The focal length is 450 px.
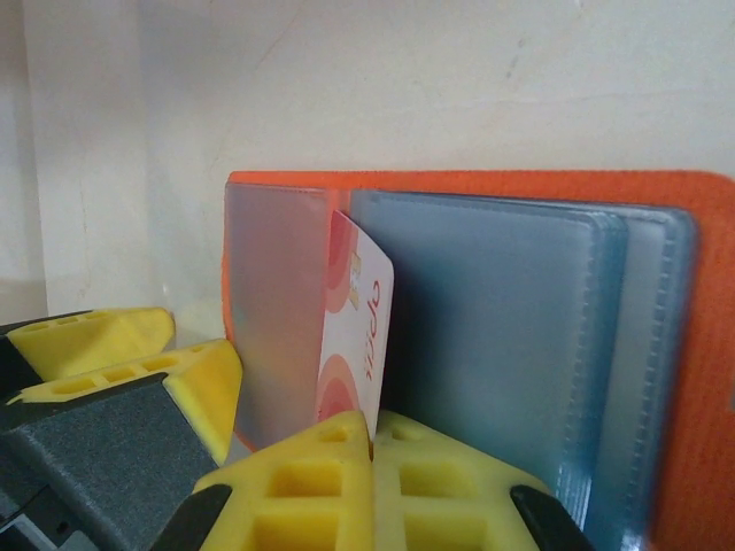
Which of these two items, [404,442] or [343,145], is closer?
[404,442]

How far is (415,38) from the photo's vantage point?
100 mm

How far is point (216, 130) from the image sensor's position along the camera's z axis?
173 mm

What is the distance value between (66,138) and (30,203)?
19.9cm

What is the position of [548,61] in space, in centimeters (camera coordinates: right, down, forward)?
(3.2, -3.8, 7.9)

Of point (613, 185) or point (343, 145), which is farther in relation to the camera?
point (343, 145)

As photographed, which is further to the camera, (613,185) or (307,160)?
(307,160)

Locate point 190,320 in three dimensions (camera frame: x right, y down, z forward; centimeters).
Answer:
(-8.0, 2.1, 20.5)

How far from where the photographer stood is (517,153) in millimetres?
85

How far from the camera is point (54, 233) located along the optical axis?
0.437 metres

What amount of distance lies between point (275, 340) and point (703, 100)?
123 mm

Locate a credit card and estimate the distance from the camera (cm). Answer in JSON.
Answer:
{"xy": [358, 310], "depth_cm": 9.2}

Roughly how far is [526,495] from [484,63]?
0.253 feet

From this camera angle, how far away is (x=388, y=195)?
9.7cm

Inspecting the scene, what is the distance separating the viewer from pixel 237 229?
0.536 ft

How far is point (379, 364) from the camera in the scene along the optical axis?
0.080 metres

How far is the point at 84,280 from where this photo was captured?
1.170 ft

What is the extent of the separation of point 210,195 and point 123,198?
11.8 cm
